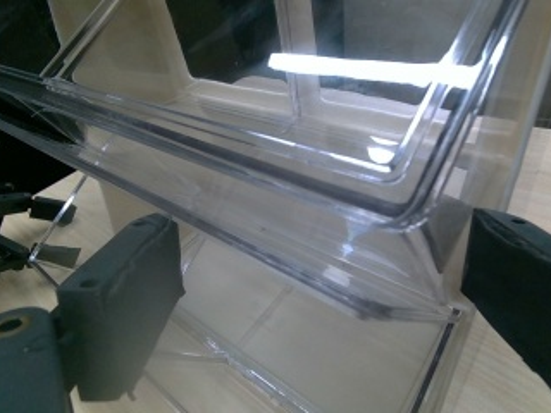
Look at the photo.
Prompt: From where this photo was taken, how far away is the surface at 50,228?
A. 24.1cm
B. 72.3cm
C. 41.7cm
Response: C.

Prompt: Please report the distance between the lens and the surface at 86,248.
A. 9.8cm
B. 19.4cm
C. 38.6cm
Response: C.

Prompt: The surface at 539,221 is it farther from camera than the surface at 142,257?
A. No
B. Yes
Response: B.

Prompt: how far away is the surface at 142,257 from the surface at 31,202
A. 38.8cm
B. 23.4cm
Response: A.

Prompt: Camera-to-surface at 31,202 range?
A. 12.3cm
B. 22.1cm
C. 39.6cm
Response: C.

